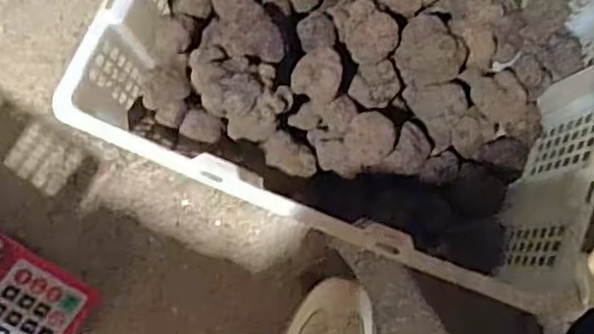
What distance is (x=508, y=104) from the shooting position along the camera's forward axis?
685mm

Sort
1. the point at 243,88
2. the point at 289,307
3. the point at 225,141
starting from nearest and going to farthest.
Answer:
the point at 243,88 < the point at 225,141 < the point at 289,307

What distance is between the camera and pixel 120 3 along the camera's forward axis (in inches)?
23.84

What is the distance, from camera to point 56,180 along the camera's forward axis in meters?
0.751

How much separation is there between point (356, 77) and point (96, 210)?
313 millimetres

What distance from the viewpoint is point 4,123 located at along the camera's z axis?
76.3cm

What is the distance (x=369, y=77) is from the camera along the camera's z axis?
2.189 ft

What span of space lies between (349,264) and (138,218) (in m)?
0.232

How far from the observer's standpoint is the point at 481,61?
0.705m

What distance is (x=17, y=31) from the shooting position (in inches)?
30.53

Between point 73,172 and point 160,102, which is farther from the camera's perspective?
point 73,172

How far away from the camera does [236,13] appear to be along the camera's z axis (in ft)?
2.142

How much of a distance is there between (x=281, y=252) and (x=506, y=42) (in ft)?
1.104

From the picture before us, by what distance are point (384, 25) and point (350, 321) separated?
0.963 ft

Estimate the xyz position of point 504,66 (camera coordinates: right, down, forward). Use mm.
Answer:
(238, -115, 741)

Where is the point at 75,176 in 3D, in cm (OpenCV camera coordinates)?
(-23.9, 0.8, 75.3)

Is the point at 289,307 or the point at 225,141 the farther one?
the point at 289,307

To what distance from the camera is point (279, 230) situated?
2.418 feet

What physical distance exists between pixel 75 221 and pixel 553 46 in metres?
0.542

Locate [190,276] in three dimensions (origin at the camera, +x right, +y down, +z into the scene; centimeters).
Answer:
(-11.1, 11.5, 73.5)

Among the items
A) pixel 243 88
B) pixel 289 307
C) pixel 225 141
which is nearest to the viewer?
pixel 243 88

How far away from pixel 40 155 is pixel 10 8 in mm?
176
